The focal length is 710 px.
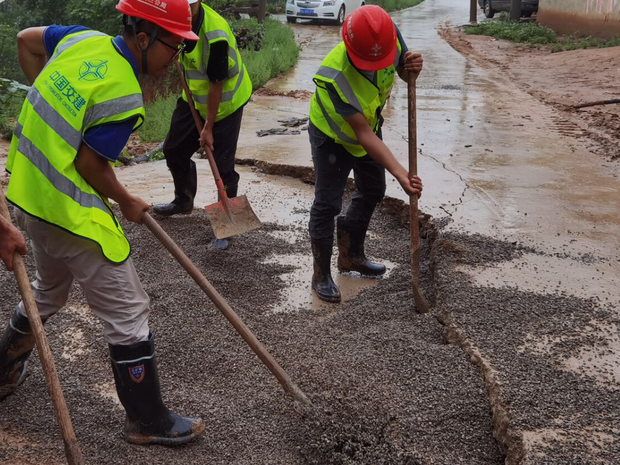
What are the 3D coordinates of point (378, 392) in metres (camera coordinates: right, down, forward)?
(0.26, 0.62, 2.86)

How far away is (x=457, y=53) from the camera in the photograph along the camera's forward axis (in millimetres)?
15296

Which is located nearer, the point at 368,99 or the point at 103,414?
the point at 103,414

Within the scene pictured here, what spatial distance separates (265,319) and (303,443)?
1151 millimetres

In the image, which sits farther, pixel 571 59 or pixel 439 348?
pixel 571 59

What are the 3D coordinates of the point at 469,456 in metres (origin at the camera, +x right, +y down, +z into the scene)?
(0.55, 0.77, 2.57)

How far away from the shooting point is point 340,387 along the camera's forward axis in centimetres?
281

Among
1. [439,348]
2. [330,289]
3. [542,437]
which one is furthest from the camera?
[330,289]

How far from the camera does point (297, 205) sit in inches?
214

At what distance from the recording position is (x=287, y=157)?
6510 mm

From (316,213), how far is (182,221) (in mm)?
1402

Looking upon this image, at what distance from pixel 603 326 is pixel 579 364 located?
1.38ft

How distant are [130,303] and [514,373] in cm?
152

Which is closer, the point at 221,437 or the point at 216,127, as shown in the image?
the point at 221,437

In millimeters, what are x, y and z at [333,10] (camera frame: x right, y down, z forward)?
(658, -6217, 19666)

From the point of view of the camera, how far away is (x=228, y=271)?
13.8ft

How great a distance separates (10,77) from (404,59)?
15.6 m

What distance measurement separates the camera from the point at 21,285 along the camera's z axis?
6.74ft

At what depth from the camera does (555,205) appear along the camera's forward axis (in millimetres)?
5111

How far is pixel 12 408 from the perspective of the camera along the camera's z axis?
2.75 metres

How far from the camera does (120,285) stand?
231cm

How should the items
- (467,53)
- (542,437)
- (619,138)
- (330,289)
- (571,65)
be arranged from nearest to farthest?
(542,437), (330,289), (619,138), (571,65), (467,53)

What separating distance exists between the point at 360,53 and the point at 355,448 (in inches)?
73.1
